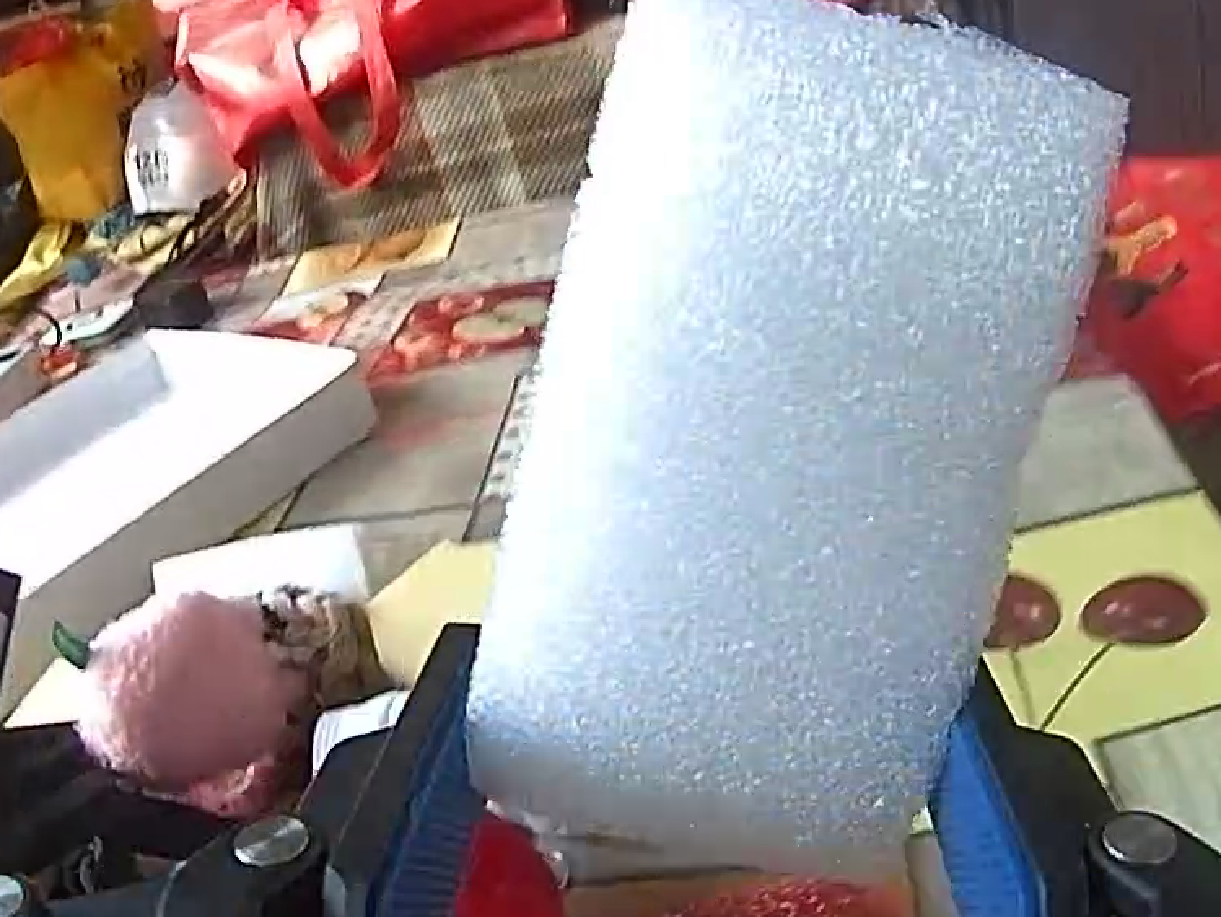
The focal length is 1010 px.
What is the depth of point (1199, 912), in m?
0.063
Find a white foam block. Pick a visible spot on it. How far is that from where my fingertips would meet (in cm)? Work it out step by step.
Where the fingertips would meet: pixel (711, 666), depth ~ 12.9 cm
White foam block: pixel (829, 258), depth ~ 8.6 cm
Forward = object depth - fingertip depth = 8.6 - 12.9 = -4.3 cm
Right of the fingertips ~ 1.0 cm
Down from the fingertips ~ -4.8 cm
Straight-line distance = sqrt(forward**2 + right**2 + down**2) = sqrt((-4.3)**2 + 1.0**2 + (-4.8)**2) = 6.5 cm
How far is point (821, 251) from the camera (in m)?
0.086
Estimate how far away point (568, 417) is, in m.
0.092
